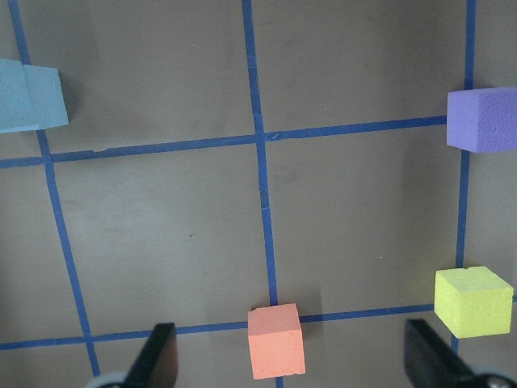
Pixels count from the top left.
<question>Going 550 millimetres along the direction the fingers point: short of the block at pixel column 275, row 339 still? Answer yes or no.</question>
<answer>No</answer>
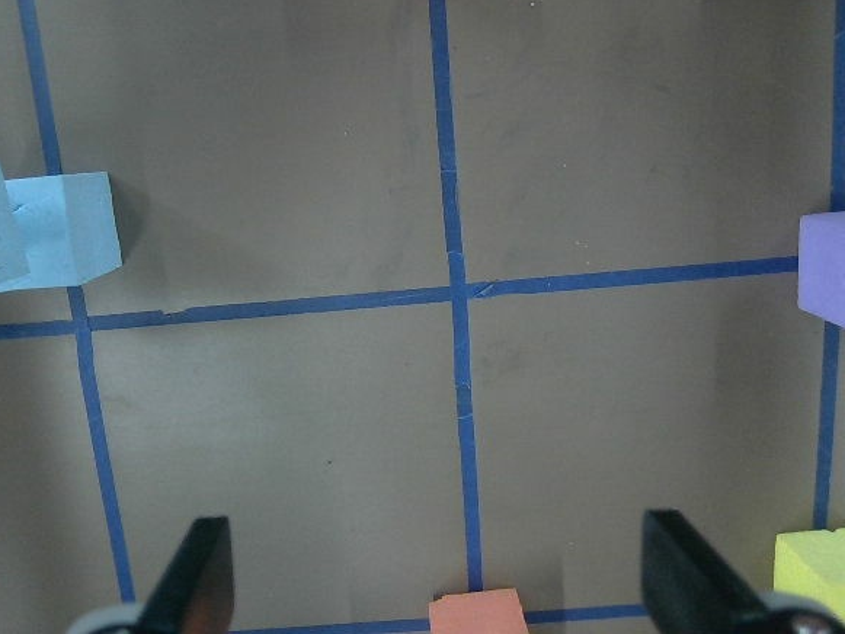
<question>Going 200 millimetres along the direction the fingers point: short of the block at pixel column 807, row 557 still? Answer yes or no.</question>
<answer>Yes</answer>
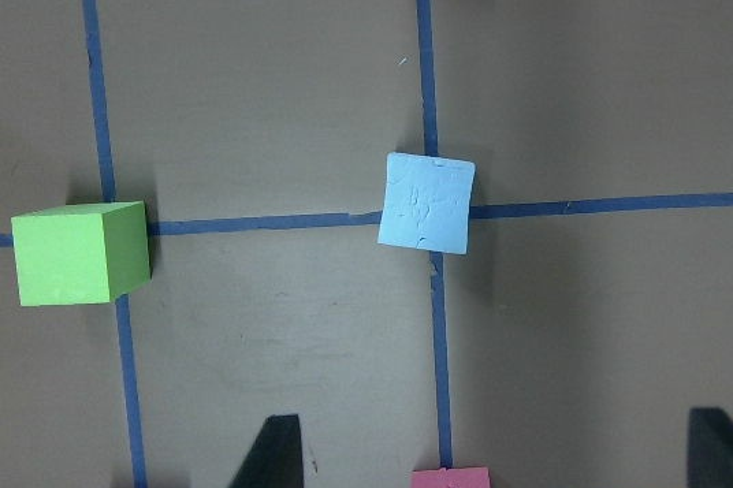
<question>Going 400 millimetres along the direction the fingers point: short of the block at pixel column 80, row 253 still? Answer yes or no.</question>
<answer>No</answer>
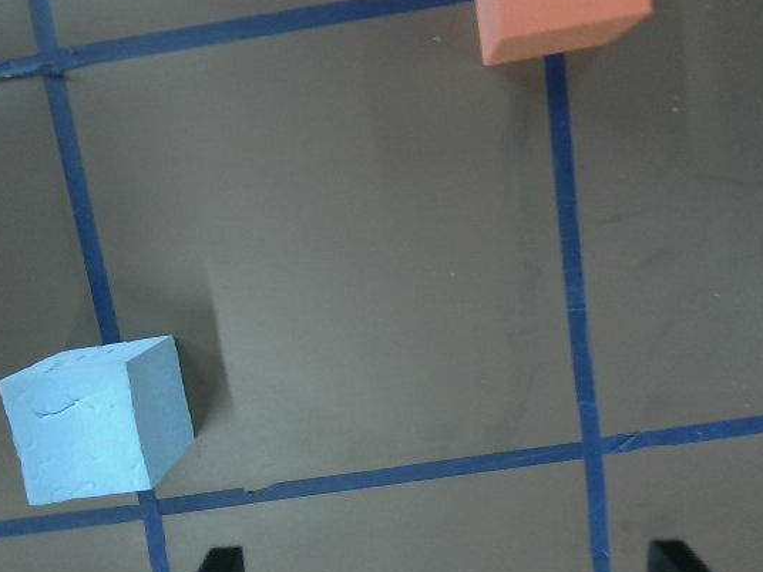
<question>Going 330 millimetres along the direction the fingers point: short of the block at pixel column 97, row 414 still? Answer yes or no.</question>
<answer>No</answer>
